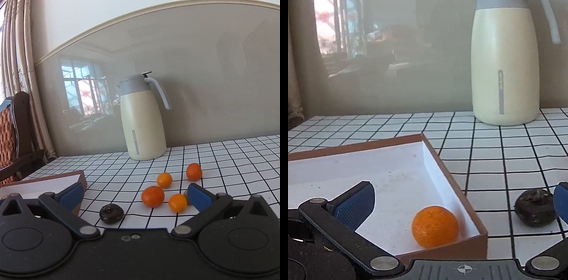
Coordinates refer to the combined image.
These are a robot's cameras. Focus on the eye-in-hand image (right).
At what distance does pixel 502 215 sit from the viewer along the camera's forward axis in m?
0.256

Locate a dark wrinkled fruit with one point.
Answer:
(534, 207)

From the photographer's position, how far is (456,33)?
1.862 feet

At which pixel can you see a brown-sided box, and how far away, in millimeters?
[458,202], 228 millimeters

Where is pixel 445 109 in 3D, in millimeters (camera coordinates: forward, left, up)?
(632, -40, 71)

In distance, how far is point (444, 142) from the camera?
1.464ft

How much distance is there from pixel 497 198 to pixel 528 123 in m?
0.247

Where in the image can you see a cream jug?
(505, 58)

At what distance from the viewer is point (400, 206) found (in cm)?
28.9

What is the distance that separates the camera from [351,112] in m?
0.691

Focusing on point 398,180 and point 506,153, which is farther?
point 506,153

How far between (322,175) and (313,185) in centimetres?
1.8

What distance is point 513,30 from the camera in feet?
1.389

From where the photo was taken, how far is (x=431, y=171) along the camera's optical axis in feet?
1.079

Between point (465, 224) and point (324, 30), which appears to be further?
point (324, 30)

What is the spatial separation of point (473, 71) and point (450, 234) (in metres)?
0.348

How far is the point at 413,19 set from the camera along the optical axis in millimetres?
577

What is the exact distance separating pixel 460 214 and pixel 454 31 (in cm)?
45.6

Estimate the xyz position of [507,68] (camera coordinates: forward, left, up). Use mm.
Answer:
(441, -133, 120)

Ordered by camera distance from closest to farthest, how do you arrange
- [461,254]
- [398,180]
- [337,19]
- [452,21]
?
1. [461,254]
2. [398,180]
3. [452,21]
4. [337,19]
